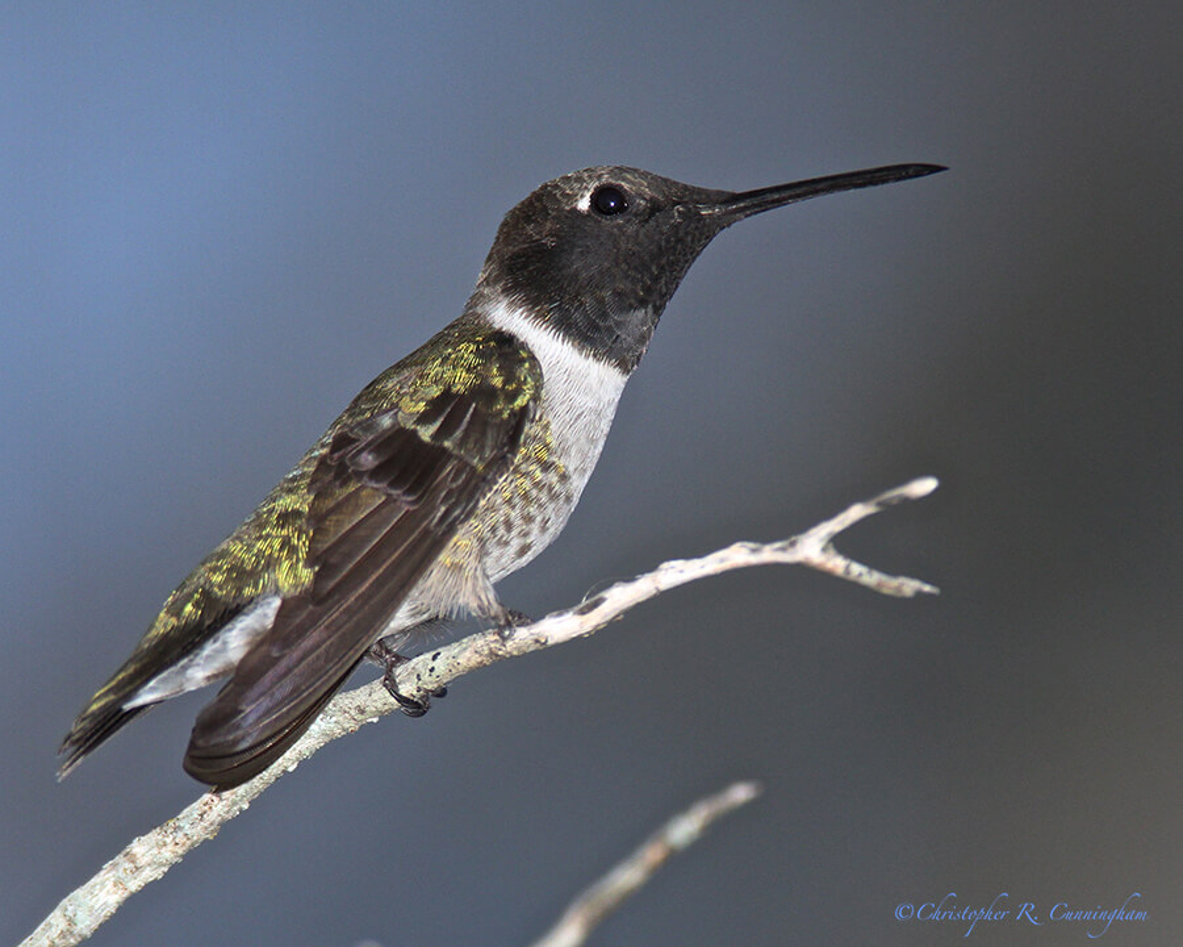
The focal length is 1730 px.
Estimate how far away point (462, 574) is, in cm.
13.2
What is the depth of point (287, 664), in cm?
12.1
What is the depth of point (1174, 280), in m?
0.178
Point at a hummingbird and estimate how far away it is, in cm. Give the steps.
Location: (434, 474)
Edges: (59, 776), (901, 165)
Size in pixels = √((901 - 59)² + (776 - 165)²) = 1040 px
True size ≈ 8.0 cm
Distance from the camera = focal length · true size / size in pixels = 1730 · 8.0 / 1040 = 13.3 cm
